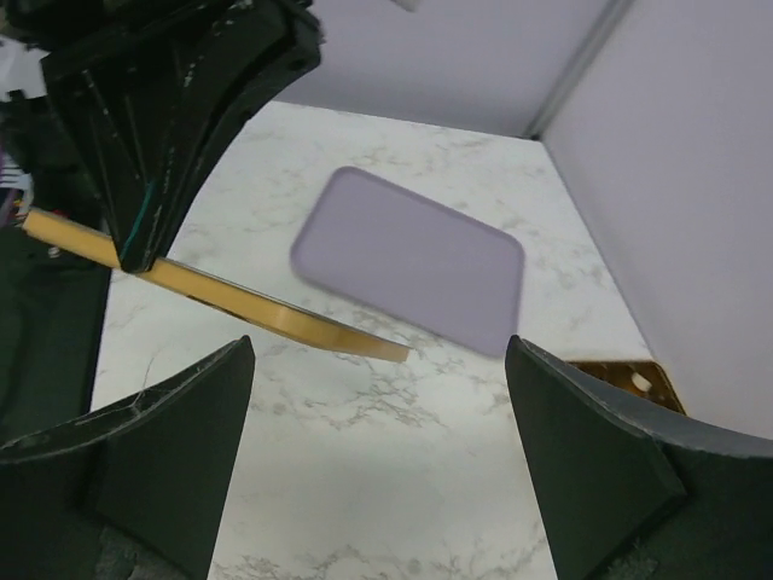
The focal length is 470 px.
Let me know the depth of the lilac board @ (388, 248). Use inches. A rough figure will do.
25in
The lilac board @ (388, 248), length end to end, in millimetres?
307mm
